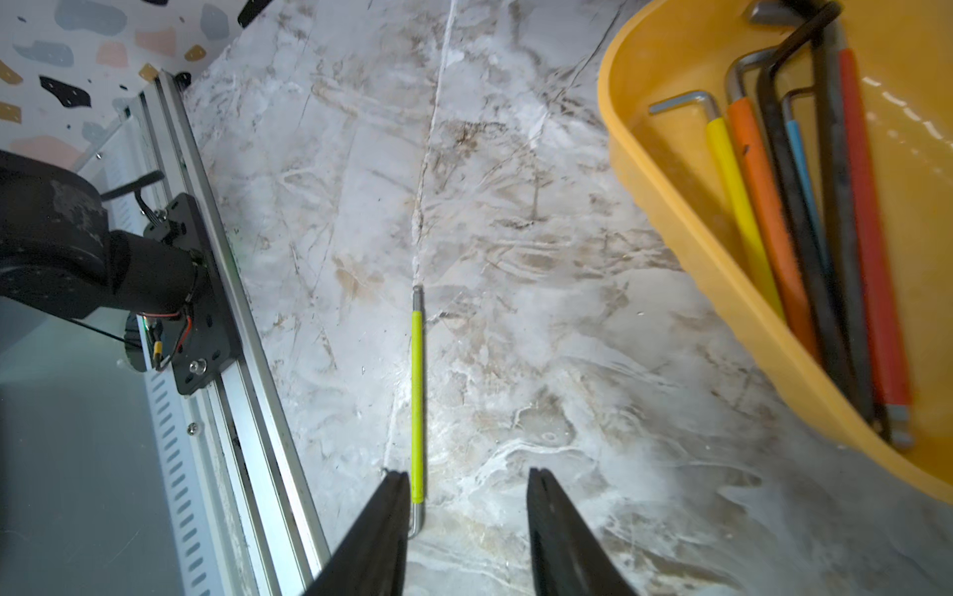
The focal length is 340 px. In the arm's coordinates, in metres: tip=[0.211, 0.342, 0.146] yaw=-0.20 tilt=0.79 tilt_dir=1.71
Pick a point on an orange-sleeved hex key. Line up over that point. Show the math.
Orange-sleeved hex key: at (749, 145)
Where the gripper would land: (536, 438)
Error right in the image ≈ 0.135 m
Error up in the image ≈ 0.159 m
Image right, in the arm's axes = (cos(yaw), sin(yaw)) = (cos(-0.20), sin(-0.20)) = (0.980, -0.199)
Image up, in the arm's axes = (-sin(yaw), cos(yaw)) = (0.199, 0.980)
Move = error right × image right + error up × image up = 0.135 × (0.980, -0.199) + 0.159 × (0.199, 0.980) = (0.164, 0.129) m
Target = tip + move = (0.211, 0.342) + (0.164, 0.129) = (0.375, 0.471) m
Distance to move = √(0.164² + 0.129²) = 0.209 m
Lined up already (within 0.02 m)? 0.209 ≥ 0.02, so no
